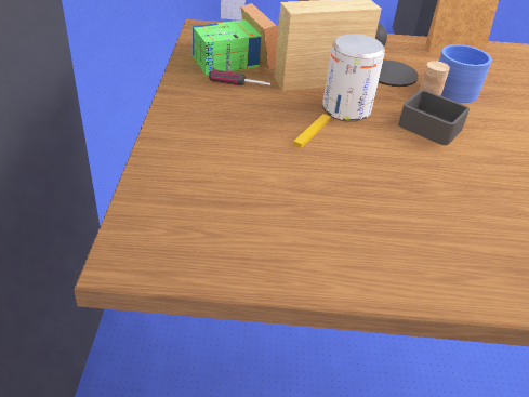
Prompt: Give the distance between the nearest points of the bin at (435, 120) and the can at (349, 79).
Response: 0.04 metres

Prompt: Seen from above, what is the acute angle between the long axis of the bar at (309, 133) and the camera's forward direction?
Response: 29 deg

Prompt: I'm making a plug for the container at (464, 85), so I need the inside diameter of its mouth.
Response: 0.07 metres

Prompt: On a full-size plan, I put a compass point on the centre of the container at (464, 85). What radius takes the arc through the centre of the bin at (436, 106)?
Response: 0.13 metres

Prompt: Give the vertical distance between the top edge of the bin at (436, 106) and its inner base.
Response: 0.03 metres

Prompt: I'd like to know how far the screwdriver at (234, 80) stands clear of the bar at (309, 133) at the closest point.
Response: 0.11 metres

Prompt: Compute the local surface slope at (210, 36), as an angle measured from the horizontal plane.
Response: 1 deg

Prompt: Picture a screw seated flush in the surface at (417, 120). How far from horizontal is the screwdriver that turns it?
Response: 0 deg

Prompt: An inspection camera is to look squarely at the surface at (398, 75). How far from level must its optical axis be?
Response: 90 deg

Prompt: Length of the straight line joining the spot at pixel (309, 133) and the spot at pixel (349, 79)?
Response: 0.09 metres

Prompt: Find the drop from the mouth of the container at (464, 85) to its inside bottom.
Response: 0.06 metres

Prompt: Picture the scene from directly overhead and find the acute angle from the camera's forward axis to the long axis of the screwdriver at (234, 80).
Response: 83 deg

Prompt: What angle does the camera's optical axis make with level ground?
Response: 42 deg

